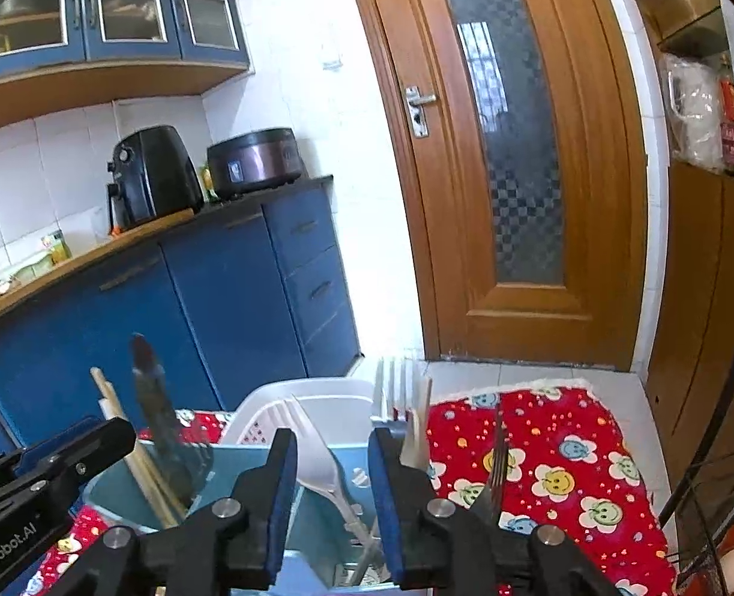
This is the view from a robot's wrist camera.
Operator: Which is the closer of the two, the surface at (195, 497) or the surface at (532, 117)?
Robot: The surface at (195, 497).
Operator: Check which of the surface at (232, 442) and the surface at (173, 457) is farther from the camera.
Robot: The surface at (232, 442).
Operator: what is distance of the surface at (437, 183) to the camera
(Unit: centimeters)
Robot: Around 120 cm.
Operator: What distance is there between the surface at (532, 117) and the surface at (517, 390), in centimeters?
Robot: Around 101 cm.
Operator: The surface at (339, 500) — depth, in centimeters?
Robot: Around 17 cm.
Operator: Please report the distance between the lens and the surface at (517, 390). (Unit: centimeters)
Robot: Around 36 cm.
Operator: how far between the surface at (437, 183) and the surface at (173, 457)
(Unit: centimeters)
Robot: Around 119 cm.
